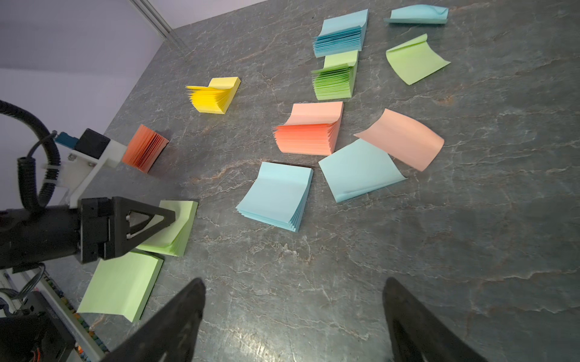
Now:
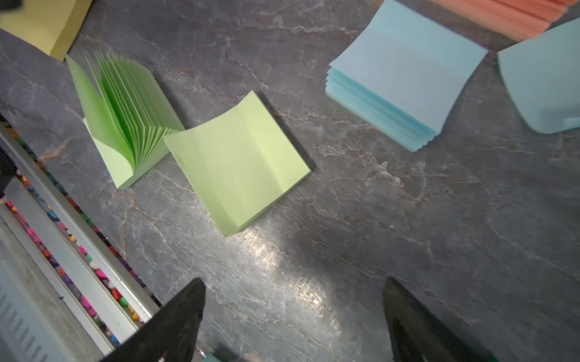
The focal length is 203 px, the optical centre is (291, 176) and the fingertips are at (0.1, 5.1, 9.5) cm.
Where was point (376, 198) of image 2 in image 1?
[286, 269]
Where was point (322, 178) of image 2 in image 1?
[254, 269]
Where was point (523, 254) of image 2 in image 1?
[376, 271]
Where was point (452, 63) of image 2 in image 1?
[298, 180]
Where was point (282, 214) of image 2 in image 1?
[236, 304]
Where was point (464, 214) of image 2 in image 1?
[336, 259]
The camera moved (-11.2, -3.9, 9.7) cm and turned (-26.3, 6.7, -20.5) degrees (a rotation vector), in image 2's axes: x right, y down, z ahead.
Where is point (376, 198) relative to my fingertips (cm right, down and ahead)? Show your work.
In image 1: (286, 269)
Lens distortion: small
Without the rotation = (286, 269) rotated by (26.3, -6.7, 20.5) degrees = (250, 161)
Shift in x = 250 - 376 = -126 px
Pixels from centre = 250 - 291 = -41 px
Depth = (focal length * move right - pixels from centre * move ahead) / shift = (203 * (-11.2) - (-41) * 9.7) / (-126) = (-2273.6 - (-397.7)) / (-126) = -1875.9 / (-126) = 14.9 cm
Right of the camera = (x - centre x) * depth / focal length = (376 - 291) * 14.9 / 203 = 6.2 cm
Down from the camera = (y - centre y) * depth / focal length = (198 - 176) * 14.9 / 203 = 1.6 cm
From the fingertips = (right, down, depth) - fingertips = (6.2, 1.6, 14.9) - (0.1, 5.1, 9.5) = (6.1, -3.5, 5.4) cm
Would the fingertips close on that exact spot? no
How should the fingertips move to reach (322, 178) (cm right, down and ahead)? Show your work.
In image 1: (254, 269)
Lens distortion: small
Without the rotation = (254, 269) rotated by (26.3, -6.7, 20.5) degrees = (220, 151)
Shift in x = 220 - 322 = -102 px
Pixels from centre = 220 - 291 = -71 px
Depth = (focal length * move right - pixels from centre * move ahead) / shift = (203 * (-11.2) - (-71) * 9.7) / (-102) = (-2273.6 - (-688.7)) / (-102) = -1584.9 / (-102) = 15.5 cm
Right of the camera = (x - centre x) * depth / focal length = (322 - 291) * 15.5 / 203 = 2.4 cm
Down from the camera = (y - centre y) * depth / focal length = (178 - 176) * 15.5 / 203 = 0.2 cm
From the fingertips = (right, down, depth) - fingertips = (2.4, 0.2, 15.5) - (0.1, 5.1, 9.5) = (2.3, -4.9, 6.0) cm
Would the fingertips close on that exact spot? no
